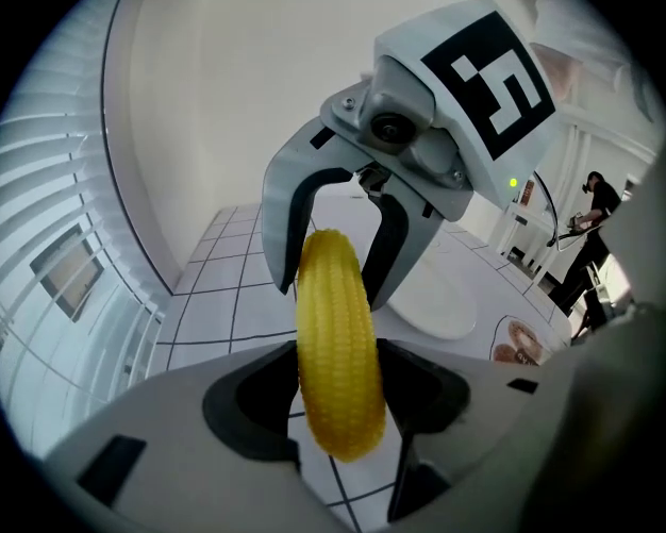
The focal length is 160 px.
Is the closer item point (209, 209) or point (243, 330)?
point (243, 330)

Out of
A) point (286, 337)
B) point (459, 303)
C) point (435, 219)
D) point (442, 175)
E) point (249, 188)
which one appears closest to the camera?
point (442, 175)

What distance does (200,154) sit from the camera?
0.265 m

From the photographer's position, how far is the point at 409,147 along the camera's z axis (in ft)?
0.201

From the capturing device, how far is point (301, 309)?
9.9 cm

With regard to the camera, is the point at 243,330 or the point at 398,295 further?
the point at 398,295

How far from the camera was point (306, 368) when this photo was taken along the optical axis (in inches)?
2.93

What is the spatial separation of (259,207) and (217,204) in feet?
0.419

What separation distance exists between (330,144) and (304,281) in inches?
3.35

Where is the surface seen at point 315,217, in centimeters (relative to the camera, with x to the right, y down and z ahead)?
(-3.8, -10.6, 33.6)

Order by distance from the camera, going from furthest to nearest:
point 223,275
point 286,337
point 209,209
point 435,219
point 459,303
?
point 209,209, point 223,275, point 459,303, point 286,337, point 435,219

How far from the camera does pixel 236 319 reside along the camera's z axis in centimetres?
14.2

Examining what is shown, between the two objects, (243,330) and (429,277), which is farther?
(429,277)

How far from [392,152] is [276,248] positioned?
8.5 cm

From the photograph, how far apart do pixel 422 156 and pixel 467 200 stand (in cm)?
4.8

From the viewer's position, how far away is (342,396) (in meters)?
0.062

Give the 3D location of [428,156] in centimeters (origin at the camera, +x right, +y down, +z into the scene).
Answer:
(4.6, -5.3, 6.1)

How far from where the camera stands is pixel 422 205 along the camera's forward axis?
0.086m

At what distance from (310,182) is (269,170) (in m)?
0.023

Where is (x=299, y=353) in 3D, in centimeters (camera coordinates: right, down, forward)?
(-1.9, 4.9, 8.2)

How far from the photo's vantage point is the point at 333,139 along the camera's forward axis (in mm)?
69

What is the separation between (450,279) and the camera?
199 mm

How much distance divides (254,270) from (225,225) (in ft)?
0.623
